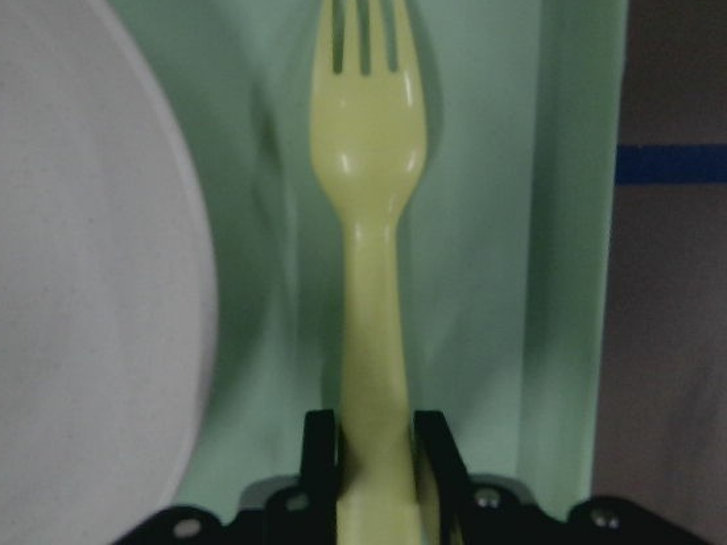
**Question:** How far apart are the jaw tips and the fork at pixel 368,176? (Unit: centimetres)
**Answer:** Distance is 7 cm.

